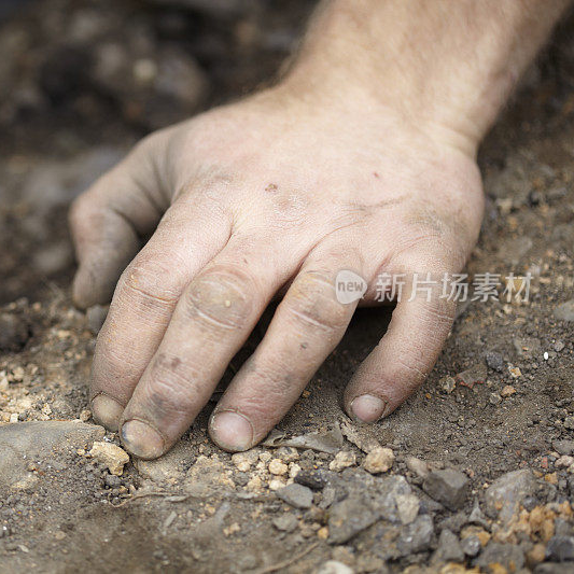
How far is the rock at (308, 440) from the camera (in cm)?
73.4
